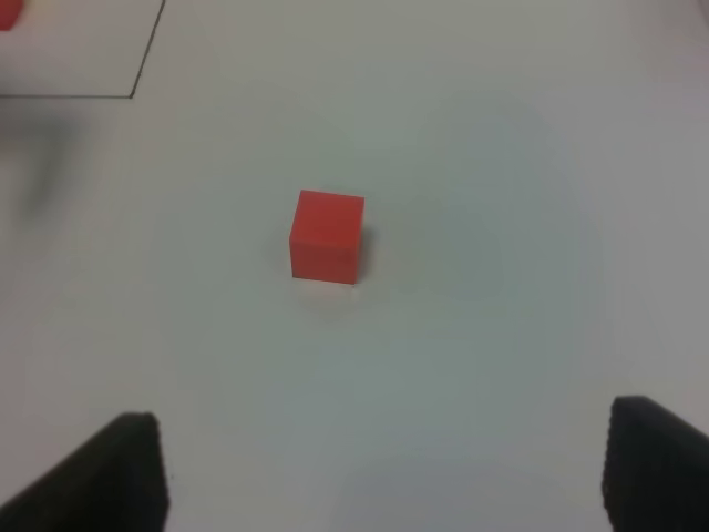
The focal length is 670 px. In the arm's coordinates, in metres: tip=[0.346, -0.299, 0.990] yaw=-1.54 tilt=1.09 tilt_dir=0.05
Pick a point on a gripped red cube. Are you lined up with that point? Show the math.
Gripped red cube: at (326, 233)
Spot straight below the gripper: below the picture
Offset right in the picture ≈ -0.017 m
Offset up in the picture ≈ 0.208 m
Picture right, in the arm's axes = (cos(yaw), sin(yaw)) = (cos(-1.54), sin(-1.54)) = (0.031, -1.000)
Picture up, in the arm's axes = (-sin(yaw), cos(yaw)) = (1.000, 0.031)
Move = offset right × picture right + offset up × picture up = -0.017 × (0.031, -1.000) + 0.208 × (1.000, 0.031) = (0.207, 0.023) m
Target = tip + move = (0.346, -0.299) + (0.207, 0.023) = (0.553, -0.276) m
Distance to move = √(0.207² + 0.023²) = 0.208 m
Lined up (within 0.02 m)? 0.208 ≥ 0.02, so no
